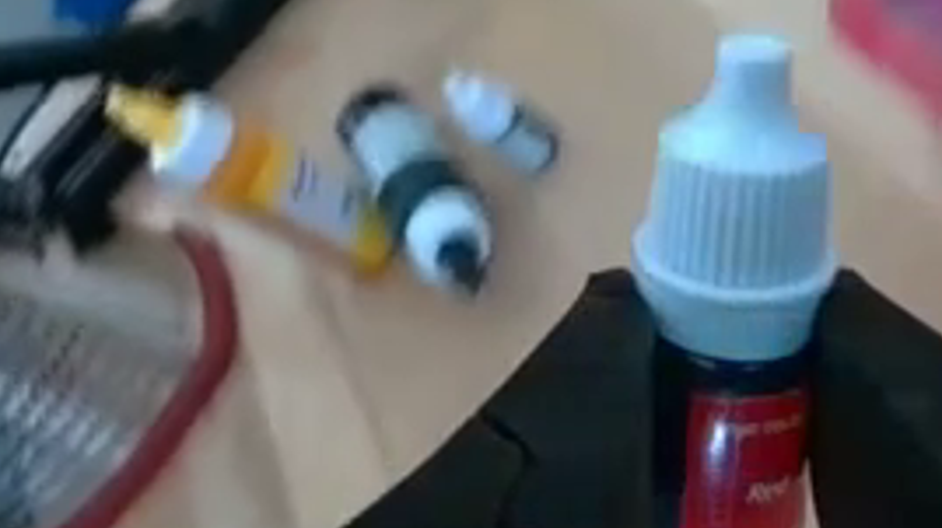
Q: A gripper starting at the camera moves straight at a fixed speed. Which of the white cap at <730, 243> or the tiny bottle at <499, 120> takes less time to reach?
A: the white cap
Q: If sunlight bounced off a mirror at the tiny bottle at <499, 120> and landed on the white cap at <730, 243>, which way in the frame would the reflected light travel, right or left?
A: right
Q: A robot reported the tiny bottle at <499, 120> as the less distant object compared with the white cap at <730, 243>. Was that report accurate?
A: no
